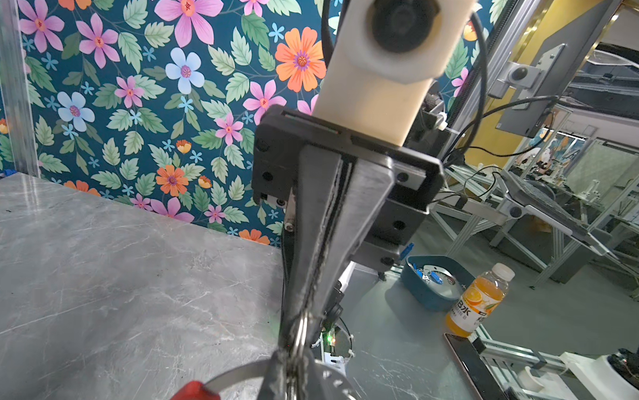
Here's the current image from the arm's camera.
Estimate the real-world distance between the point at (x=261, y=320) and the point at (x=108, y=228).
about 40.3 cm
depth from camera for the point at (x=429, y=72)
about 9.4 cm
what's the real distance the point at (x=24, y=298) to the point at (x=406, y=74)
about 60.3 cm
